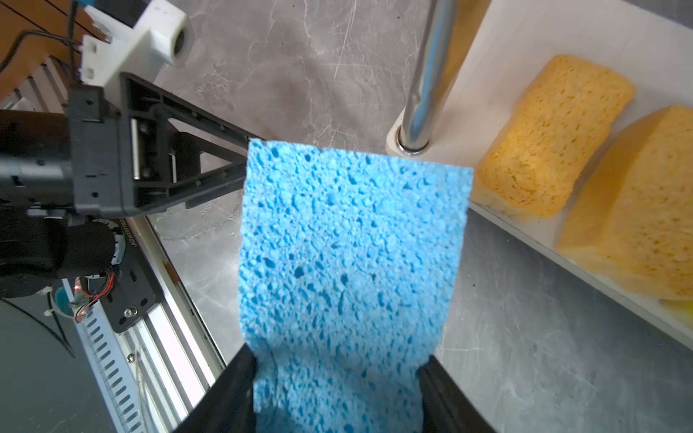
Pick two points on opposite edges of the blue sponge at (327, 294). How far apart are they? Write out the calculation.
Real size ≈ 7.0 cm
Edges: (238, 282), (448, 311)
Apparent size = sqrt((448 - 238)^2 + (311 - 282)^2) = 212 px
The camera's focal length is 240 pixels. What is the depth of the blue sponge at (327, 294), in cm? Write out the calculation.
Depth = focal length * real size / apparent size = 240 * 7.0 / 212 = 7.9 cm
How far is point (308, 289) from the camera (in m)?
0.082
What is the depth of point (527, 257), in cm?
24.4
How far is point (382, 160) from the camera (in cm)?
7.9
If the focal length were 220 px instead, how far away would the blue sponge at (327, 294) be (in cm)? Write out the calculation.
Depth = focal length * real size / apparent size = 220 * 7.0 / 212 = 7.3 cm
